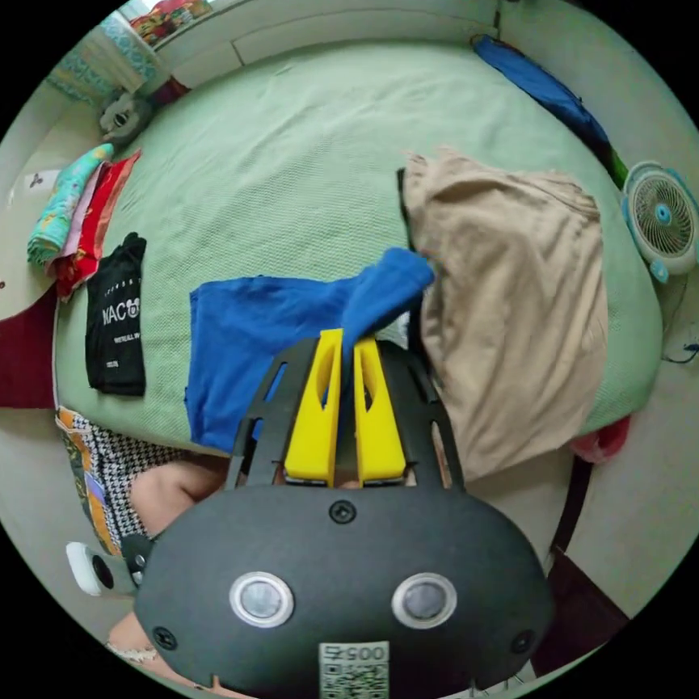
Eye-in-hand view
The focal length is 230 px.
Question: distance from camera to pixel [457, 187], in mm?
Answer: 169mm

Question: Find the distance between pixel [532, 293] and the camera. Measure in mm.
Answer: 179mm

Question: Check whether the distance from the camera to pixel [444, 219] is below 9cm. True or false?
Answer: false

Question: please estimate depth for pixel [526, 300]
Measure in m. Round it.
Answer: 0.18m

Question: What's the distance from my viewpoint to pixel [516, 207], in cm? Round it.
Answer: 17cm

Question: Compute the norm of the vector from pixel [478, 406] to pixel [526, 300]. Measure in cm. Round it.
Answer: 12cm

